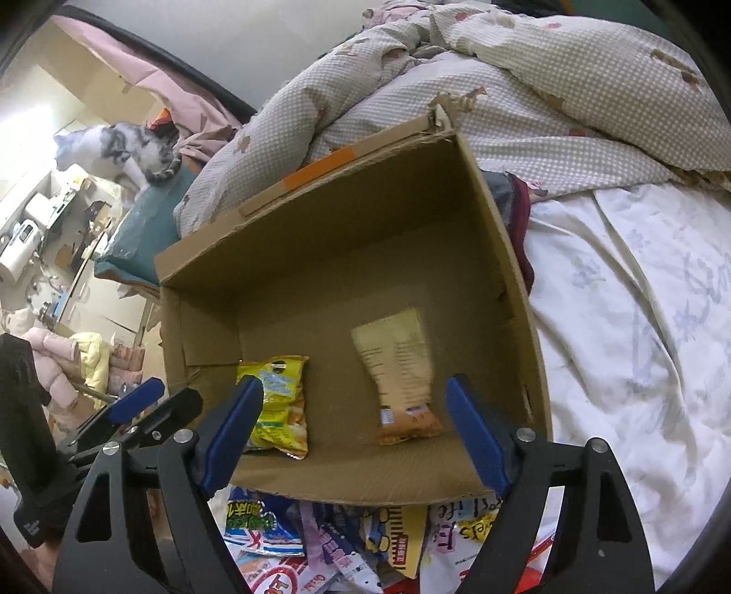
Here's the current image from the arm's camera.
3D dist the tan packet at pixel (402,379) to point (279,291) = 15.8 centimetres
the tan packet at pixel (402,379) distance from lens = 20.3 centimetres
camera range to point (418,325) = 21.9 centimetres
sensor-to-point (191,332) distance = 24.9 centimetres
